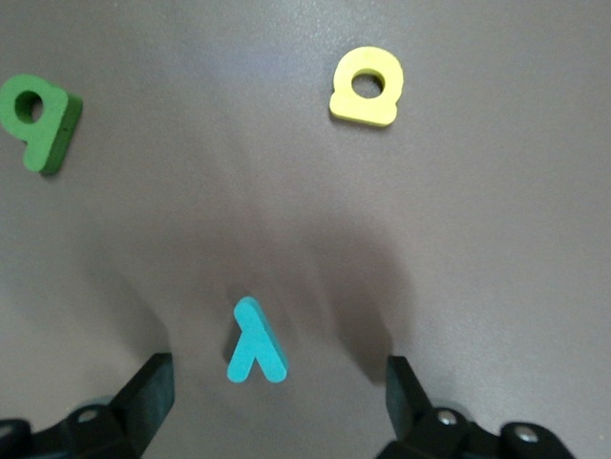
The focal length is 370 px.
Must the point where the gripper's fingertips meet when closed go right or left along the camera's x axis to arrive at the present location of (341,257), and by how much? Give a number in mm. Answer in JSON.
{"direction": "right", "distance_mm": 24}

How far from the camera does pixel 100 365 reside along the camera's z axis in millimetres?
153

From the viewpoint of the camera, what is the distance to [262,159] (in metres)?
0.141

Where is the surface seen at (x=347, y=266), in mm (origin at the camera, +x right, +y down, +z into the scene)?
(15, 14, 146)

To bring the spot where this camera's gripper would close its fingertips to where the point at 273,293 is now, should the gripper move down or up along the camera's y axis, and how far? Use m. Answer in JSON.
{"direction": "up", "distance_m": 0.035}

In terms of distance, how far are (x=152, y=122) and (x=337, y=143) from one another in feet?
0.233

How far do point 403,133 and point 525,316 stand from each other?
0.088 m

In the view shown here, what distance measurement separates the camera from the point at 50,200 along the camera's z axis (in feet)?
0.475

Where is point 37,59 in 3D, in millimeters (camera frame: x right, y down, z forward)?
(-102, -65, 138)

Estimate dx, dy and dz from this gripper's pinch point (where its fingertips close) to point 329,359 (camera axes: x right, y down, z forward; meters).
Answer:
(0.020, -0.007, -0.013)

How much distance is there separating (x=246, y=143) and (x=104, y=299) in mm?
86

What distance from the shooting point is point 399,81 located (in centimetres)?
13.0

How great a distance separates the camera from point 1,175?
144 mm

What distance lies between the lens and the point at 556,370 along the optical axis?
150 mm

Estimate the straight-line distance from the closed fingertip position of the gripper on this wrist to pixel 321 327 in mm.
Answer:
30

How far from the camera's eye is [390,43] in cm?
13.5

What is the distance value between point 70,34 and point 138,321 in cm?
11.3

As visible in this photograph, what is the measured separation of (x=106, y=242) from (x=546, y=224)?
0.174m

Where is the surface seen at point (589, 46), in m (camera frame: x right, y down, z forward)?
(0.103, -0.067, 0.134)

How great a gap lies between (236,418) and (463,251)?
0.116 meters

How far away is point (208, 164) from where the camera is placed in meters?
0.142

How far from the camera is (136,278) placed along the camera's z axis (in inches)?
5.83
